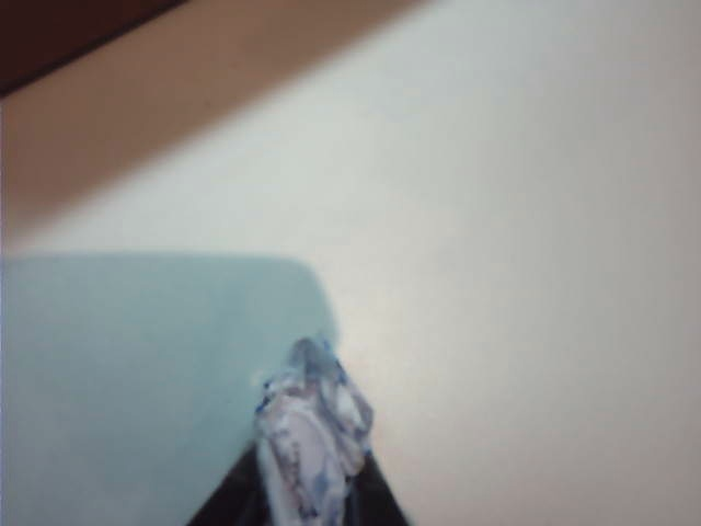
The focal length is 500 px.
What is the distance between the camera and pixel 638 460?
0.397ft

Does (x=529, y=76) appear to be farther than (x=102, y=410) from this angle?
Yes

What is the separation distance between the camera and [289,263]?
0.12 metres

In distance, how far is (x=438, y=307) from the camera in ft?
0.39

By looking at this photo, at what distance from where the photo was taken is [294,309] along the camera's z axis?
11.5 cm

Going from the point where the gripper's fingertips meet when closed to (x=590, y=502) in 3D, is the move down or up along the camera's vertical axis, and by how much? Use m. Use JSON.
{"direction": "down", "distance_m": 0.018}

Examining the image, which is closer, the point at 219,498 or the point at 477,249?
the point at 219,498

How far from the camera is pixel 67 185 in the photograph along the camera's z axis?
112mm

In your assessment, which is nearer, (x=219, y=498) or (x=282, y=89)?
(x=219, y=498)

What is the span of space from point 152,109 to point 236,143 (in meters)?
0.02

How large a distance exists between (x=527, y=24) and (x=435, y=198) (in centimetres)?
5.8

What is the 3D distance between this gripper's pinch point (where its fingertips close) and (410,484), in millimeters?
29

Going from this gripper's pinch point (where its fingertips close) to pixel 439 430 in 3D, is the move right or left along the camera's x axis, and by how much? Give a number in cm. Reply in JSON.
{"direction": "right", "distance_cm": 2.8}

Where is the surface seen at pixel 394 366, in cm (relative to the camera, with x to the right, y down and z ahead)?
(0.8, 2.4, 11.6)

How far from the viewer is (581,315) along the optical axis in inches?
4.93

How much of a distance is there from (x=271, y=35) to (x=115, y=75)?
0.126ft

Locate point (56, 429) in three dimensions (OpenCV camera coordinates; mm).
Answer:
(-63, 34, 103)

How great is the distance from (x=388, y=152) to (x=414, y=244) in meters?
0.02

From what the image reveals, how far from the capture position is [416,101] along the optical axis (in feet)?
0.42

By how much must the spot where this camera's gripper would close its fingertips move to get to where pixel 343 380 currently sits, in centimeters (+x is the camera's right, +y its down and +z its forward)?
(0.6, -1.2, 1.6)

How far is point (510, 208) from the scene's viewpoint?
12.7 cm

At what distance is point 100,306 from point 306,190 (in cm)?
5.2

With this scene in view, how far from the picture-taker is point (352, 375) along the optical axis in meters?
0.11

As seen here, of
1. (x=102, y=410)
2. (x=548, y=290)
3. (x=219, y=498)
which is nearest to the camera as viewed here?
(x=219, y=498)

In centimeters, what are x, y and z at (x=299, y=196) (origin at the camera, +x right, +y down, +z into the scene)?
(-1.5, -1.6, 11.9)

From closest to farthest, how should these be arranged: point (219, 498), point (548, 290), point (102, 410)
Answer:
point (219, 498), point (102, 410), point (548, 290)
